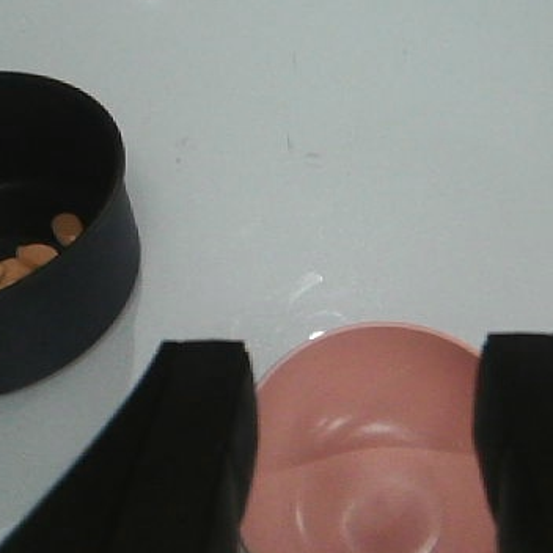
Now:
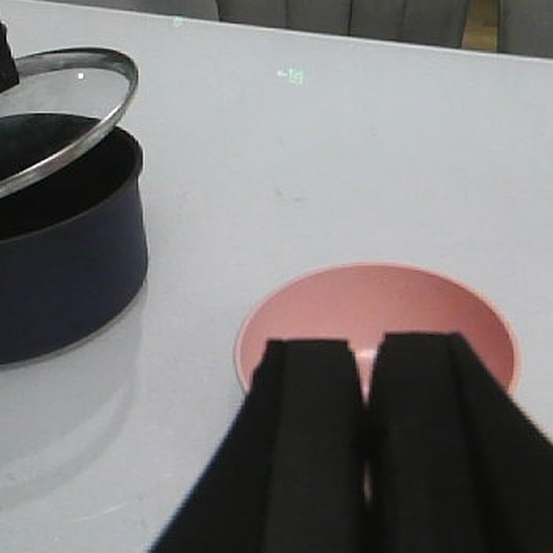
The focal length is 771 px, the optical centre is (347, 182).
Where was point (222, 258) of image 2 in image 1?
[226, 243]
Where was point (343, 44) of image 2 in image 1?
out of view
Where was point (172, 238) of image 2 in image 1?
[170, 209]
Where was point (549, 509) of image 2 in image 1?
on the gripper
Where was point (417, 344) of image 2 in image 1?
on the gripper
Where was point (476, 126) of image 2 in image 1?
[526, 40]
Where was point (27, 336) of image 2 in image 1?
[8, 373]
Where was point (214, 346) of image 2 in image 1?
hidden
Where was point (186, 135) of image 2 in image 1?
[188, 45]
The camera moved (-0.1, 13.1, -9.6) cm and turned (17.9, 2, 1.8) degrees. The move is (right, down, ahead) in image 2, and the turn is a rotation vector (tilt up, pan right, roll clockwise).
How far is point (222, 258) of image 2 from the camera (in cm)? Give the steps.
In image 1: (226, 243)
Lens distortion: small
Without the rotation = (226, 243) rotated by (-17.9, -2, -1.8) degrees = (193, 506)
Parallax in y = 506 - 258 = 248 px
Pixels from centre = 506 - 182 = 324 px
Depth = (focal length * move down - pixels from centre * move ahead) / parallax = (771 * 13.1 - 324 * (-9.6)) / 248 = (10100.1 - (-3110.4)) / 248 = 13210.5 / 248 = 53.3 cm
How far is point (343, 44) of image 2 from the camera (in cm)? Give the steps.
In image 1: out of view, so can't triangulate
Depth ≈ 93.6 cm
